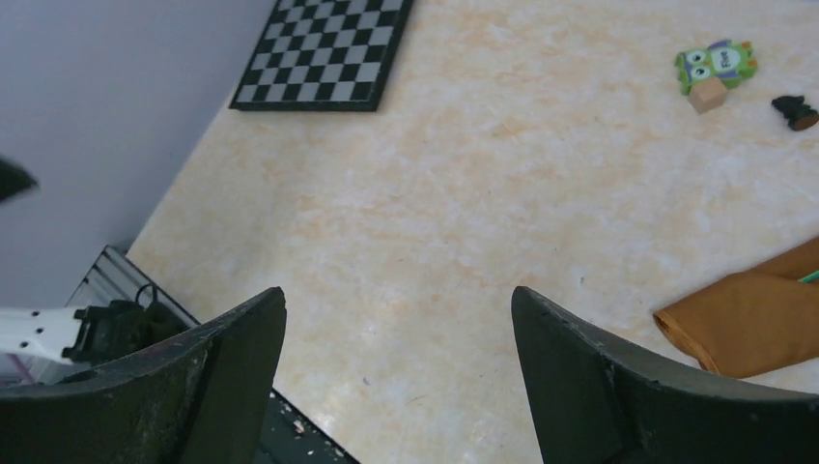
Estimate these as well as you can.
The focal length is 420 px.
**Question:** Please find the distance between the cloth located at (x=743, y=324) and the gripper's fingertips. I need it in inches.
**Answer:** about 14.8 in

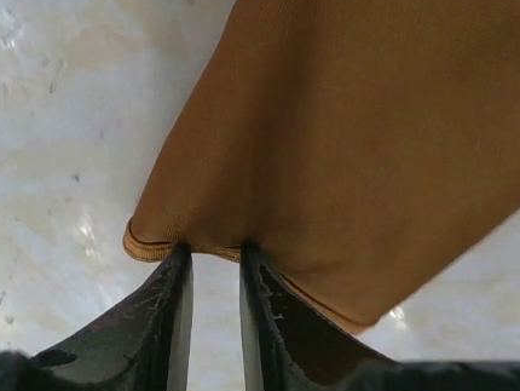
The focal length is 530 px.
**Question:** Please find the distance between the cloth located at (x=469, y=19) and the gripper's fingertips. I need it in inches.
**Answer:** about 3.4 in

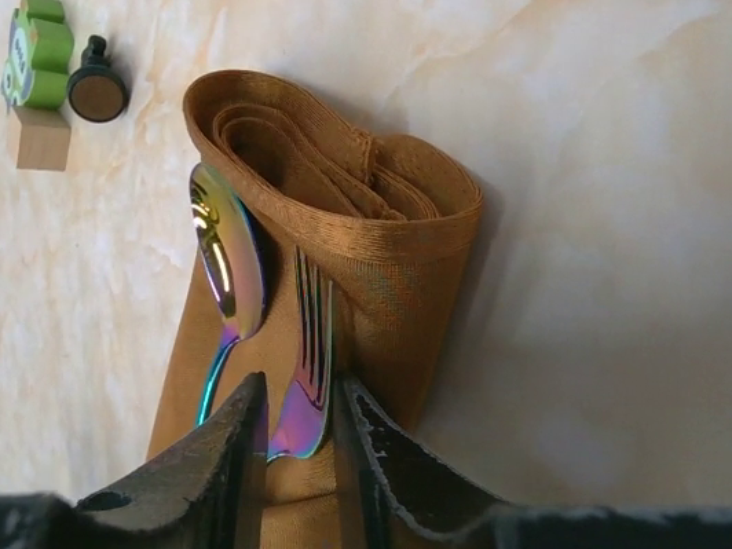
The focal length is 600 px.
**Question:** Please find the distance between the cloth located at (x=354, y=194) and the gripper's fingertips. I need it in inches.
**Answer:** about 1.9 in

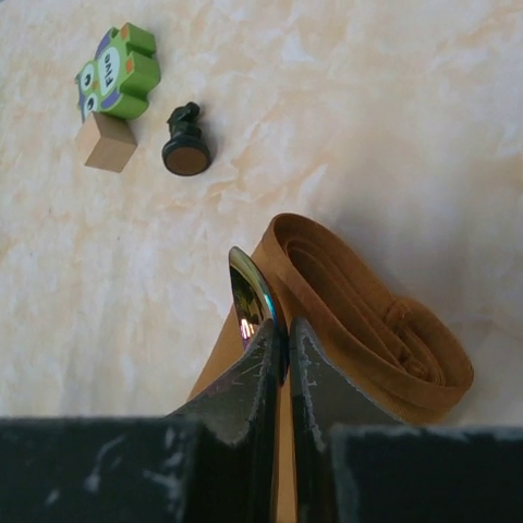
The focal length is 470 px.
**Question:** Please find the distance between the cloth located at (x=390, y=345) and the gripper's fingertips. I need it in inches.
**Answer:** about 1.5 in

